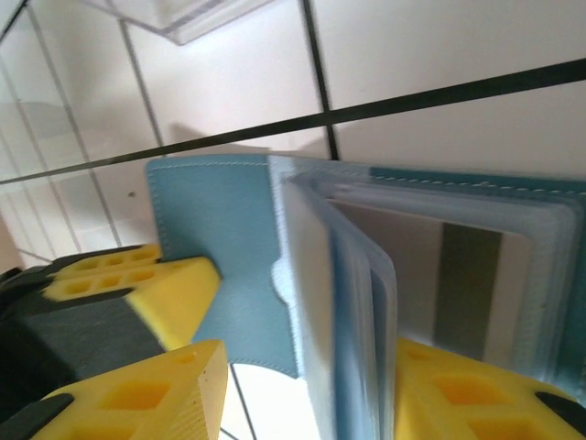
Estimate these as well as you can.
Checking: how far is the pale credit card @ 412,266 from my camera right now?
That's 0.093 meters.
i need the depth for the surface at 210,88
Estimated at 0.136 meters.
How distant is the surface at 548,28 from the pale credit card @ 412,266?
Estimated: 0.057 meters.
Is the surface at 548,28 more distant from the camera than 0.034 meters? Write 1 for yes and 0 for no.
1
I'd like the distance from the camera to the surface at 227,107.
The depth is 0.134 meters.
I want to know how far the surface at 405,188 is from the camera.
It's roughly 0.094 meters from the lens.
